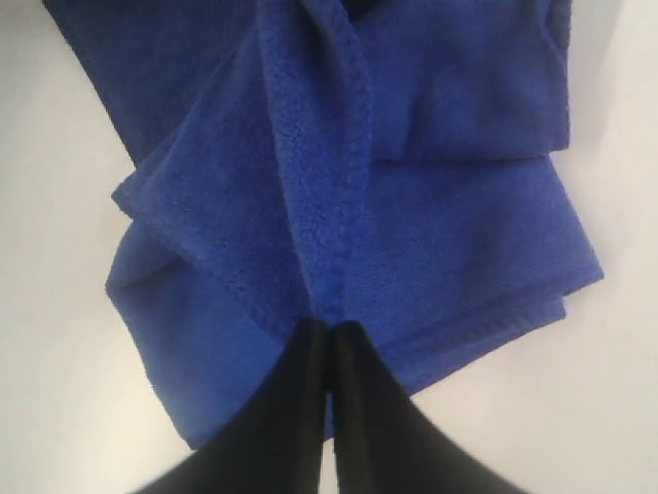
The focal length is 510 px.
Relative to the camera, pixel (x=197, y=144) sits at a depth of 169 millimetres.
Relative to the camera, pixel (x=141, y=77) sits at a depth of 231 millimetres.
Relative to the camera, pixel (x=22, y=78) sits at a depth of 258 millimetres.
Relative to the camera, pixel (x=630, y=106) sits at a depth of 187 millimetres.
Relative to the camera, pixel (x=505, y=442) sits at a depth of 195 millimetres.
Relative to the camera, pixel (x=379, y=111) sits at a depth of 173 millimetres.
